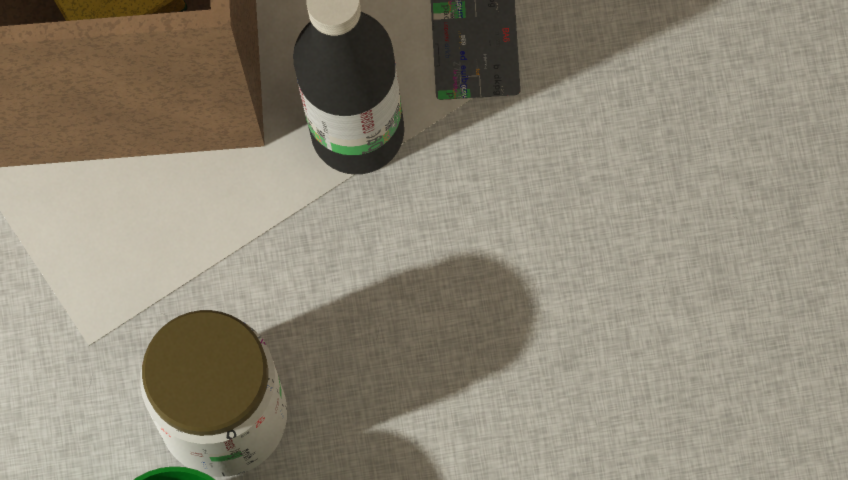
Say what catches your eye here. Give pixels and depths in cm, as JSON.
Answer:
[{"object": "jar", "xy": [213, 393], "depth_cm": 190.8}]

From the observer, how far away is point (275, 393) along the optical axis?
194.0 cm

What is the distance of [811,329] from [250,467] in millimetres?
358

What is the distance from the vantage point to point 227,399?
190.6 cm

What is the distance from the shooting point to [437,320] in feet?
6.68

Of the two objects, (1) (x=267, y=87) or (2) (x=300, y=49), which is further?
(1) (x=267, y=87)

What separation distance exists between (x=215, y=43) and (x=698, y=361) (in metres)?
0.37

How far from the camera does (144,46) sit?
1.88 m

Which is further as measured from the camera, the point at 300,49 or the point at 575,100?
the point at 575,100

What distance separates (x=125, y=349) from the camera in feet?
6.69

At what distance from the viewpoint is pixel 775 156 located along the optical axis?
2057mm

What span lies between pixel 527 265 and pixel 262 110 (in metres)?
0.20

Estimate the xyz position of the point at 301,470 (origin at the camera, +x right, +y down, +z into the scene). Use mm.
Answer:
(-76, 142, 2011)

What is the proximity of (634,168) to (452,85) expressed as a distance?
0.420 feet

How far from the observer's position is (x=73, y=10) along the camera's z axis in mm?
2029

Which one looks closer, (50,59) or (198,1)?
(50,59)

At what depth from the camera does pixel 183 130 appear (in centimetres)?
203.0

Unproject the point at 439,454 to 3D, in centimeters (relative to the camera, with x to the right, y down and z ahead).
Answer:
(1.0, 13.2, 201.0)
